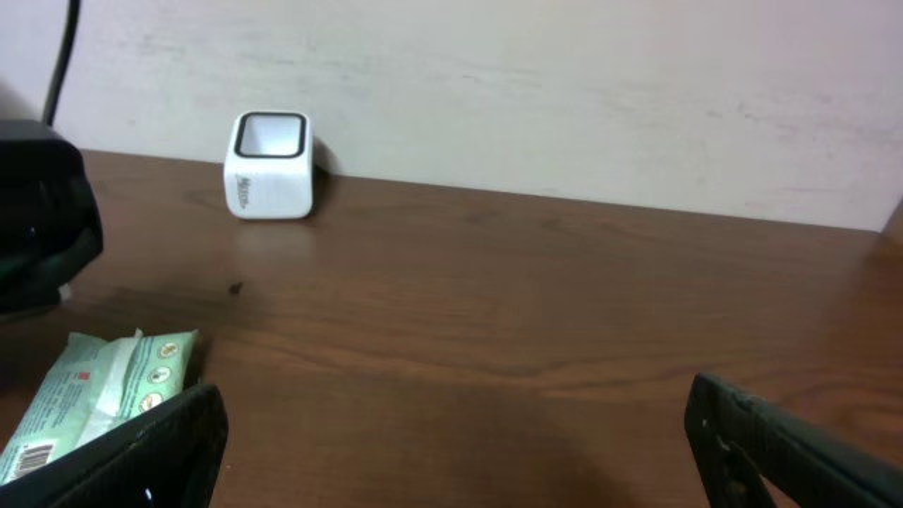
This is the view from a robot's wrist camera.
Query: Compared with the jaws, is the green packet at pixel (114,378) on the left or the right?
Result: Left
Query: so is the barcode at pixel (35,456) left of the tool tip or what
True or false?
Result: True
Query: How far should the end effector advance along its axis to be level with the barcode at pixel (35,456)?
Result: 91 mm
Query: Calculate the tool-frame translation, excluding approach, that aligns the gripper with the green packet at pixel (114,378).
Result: Left: 195 mm / down: 106 mm
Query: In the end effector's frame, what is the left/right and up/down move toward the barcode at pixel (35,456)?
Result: Left: 206 mm / down: 116 mm
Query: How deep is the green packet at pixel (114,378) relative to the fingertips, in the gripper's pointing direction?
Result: 137 mm
